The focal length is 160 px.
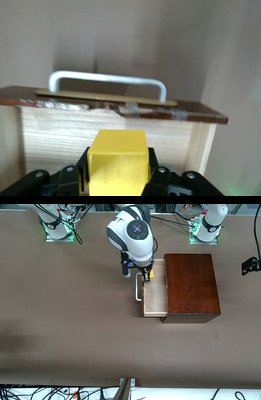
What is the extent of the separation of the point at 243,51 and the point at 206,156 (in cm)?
27.1

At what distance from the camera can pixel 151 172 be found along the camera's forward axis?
0.13m

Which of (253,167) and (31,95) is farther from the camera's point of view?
(253,167)

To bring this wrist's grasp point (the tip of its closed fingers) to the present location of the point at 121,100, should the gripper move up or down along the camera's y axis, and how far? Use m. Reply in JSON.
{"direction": "up", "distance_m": 0.056}

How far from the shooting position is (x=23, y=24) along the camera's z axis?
330 millimetres

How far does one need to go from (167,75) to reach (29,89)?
278mm

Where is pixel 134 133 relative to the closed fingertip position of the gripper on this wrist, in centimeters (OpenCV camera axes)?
(1.5, -2.0, 1.6)

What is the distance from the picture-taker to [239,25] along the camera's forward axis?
1.126 ft

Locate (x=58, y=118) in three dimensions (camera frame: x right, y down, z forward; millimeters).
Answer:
(-122, 33, 265)

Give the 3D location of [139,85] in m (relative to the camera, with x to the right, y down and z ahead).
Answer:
(0.018, -0.032, 0.375)

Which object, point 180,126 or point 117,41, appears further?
point 117,41

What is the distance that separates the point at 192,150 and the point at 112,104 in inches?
6.69

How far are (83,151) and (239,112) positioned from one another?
0.39 m

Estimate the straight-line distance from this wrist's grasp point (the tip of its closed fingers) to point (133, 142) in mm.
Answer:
21

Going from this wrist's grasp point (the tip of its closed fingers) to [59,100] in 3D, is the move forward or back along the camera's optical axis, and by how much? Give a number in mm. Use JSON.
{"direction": "forward", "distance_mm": 36}

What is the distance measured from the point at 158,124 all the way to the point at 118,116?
2.83 inches

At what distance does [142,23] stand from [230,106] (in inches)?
11.70

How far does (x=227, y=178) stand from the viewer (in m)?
0.46

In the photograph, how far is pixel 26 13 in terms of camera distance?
324 mm

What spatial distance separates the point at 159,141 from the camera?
287mm

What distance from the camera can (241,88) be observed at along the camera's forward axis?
38.6cm

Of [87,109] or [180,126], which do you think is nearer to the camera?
[87,109]

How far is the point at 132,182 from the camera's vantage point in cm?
14.0

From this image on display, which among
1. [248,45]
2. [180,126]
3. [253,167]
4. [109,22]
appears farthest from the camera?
[253,167]

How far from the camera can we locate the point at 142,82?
0.740 ft

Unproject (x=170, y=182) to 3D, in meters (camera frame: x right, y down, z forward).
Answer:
(0.025, 0.055, 0.103)

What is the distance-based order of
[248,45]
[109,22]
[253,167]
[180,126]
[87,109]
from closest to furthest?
[87,109] → [180,126] → [109,22] → [248,45] → [253,167]
